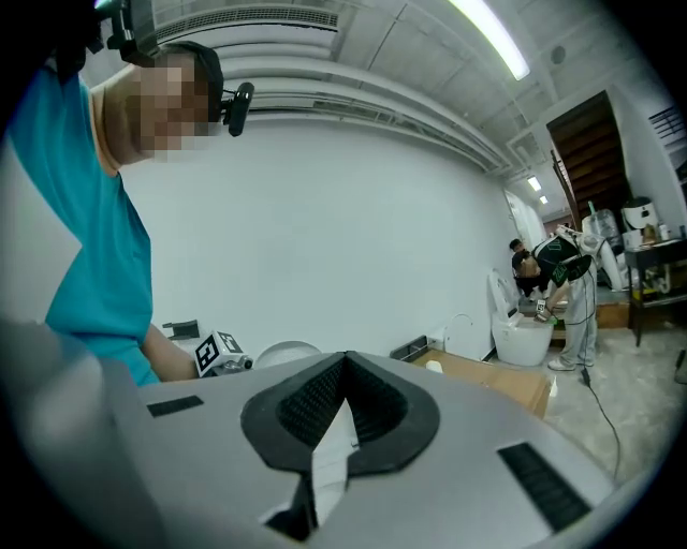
How far from the camera would you say the spot at pixel 279,248 is (inches)? Answer in JSON.
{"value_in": 33.6}
Straight-line distance, the raised lid at 284,352 to the spot at pixel 388,329 (inches)? Answer in JSON.
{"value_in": 25.9}
Which of these two is further from the camera: the raised lid at 284,352, the spot at pixel 271,222? Answer in JSON.
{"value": "spot at pixel 271,222"}
closest to cam between the spot at pixel 336,167 and the spot at pixel 196,303? Answer in JSON.
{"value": "spot at pixel 196,303"}
Quick check: how far is the spot at pixel 271,222 from the spot at pixel 279,248 (inches)? Answer in JSON.
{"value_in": 6.5}
Next, the distance between the spot at pixel 411,359 and the spot at pixel 323,342. Measure in inches. Answer in JSON.
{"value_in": 21.0}
